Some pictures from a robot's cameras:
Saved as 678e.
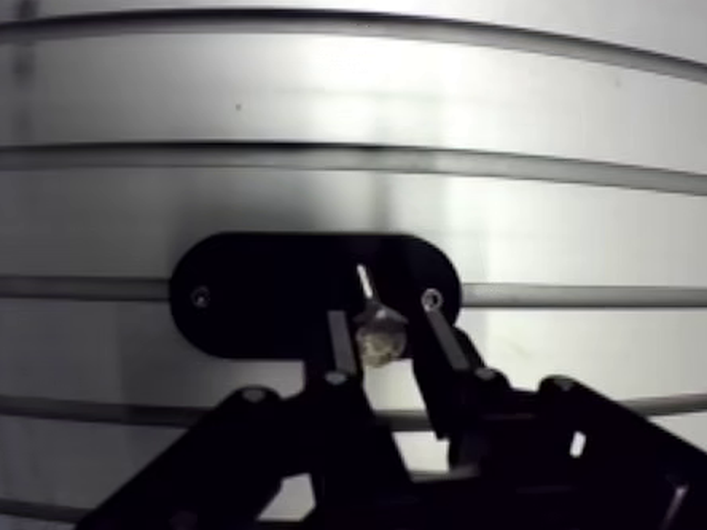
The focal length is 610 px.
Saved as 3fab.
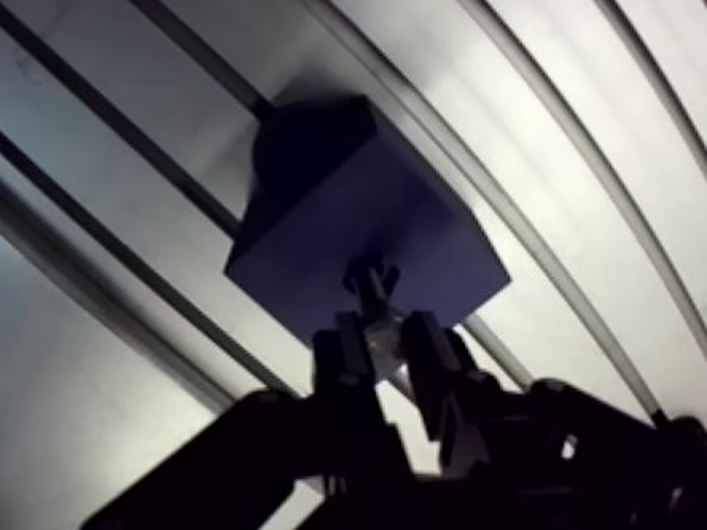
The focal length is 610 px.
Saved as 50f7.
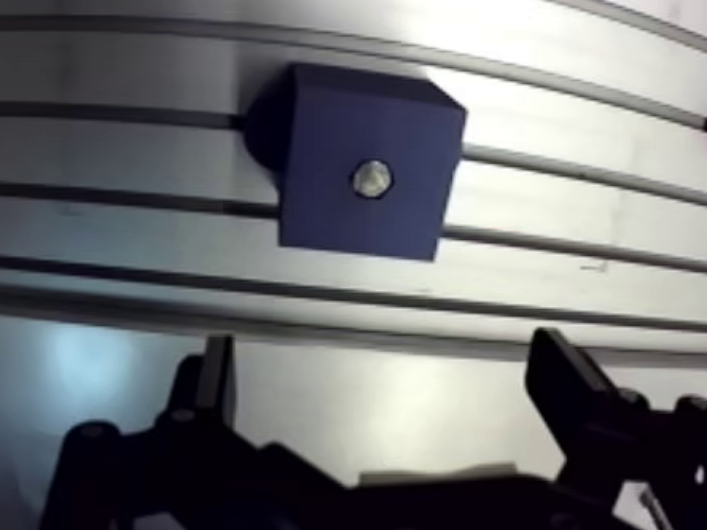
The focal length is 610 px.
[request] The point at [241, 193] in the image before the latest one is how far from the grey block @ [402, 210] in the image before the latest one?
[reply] 96 mm.
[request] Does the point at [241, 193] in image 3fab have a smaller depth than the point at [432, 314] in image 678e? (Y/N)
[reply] N.
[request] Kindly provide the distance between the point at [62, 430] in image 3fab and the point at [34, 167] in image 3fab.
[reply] 156 mm.
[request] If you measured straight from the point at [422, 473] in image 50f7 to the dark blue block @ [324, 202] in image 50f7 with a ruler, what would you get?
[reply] 264 mm.
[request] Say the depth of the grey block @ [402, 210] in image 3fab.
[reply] 206 mm.
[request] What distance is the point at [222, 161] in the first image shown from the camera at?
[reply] 218 mm.
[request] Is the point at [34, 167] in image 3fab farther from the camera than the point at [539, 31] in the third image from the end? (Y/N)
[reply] Y.
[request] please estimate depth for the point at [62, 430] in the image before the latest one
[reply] 319 mm.
